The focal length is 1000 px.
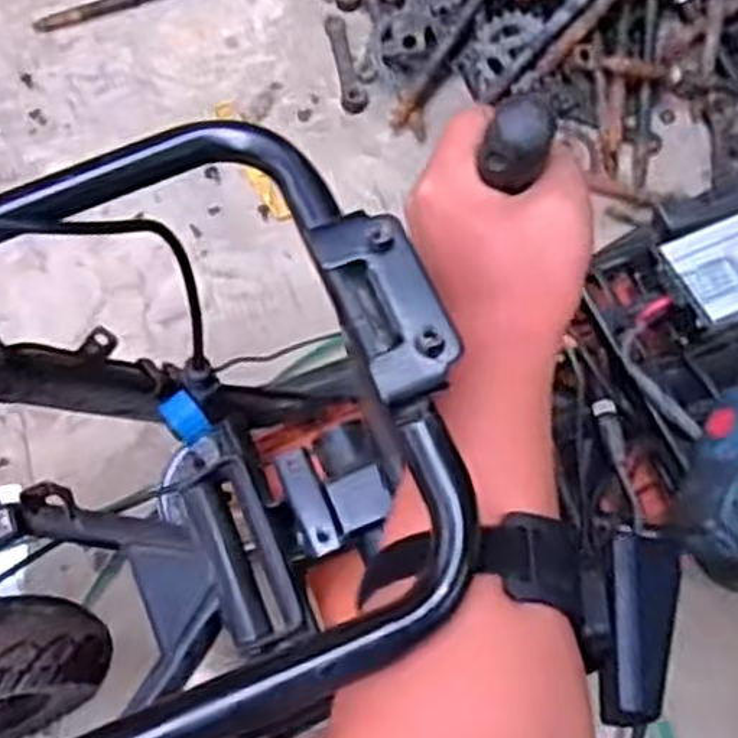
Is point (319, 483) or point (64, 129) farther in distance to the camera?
point (64, 129)

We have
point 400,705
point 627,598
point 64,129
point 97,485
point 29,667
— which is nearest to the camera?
point 400,705

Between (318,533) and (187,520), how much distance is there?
9.8 centimetres

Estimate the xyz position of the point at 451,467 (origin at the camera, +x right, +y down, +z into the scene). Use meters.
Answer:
(0.028, 0.034, 0.355)

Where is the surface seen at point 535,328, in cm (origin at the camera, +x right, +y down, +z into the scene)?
(7.0, -1.8, 44.1)

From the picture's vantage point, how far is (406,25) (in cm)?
113.1

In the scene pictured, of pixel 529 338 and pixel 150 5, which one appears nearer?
pixel 529 338

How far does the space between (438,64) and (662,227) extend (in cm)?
43.4

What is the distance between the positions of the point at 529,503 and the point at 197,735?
16.2 centimetres

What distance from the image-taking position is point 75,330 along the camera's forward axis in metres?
1.031

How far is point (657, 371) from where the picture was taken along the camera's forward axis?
2.395 feet

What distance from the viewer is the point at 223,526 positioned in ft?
2.253

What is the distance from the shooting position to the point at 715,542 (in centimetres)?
64.7

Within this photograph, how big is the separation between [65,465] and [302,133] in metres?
0.446

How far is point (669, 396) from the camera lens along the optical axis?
71.6 cm

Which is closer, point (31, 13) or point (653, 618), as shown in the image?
point (653, 618)

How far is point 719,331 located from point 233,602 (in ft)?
1.321

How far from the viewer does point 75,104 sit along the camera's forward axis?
3.608 ft

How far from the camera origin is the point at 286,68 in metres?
1.135

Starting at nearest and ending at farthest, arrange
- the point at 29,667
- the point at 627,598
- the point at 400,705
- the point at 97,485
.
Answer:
the point at 400,705 < the point at 627,598 < the point at 29,667 < the point at 97,485

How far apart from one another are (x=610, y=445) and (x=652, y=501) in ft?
0.355

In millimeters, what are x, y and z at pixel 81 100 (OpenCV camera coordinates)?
(-329, -308, 1104)

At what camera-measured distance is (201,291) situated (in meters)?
1.049
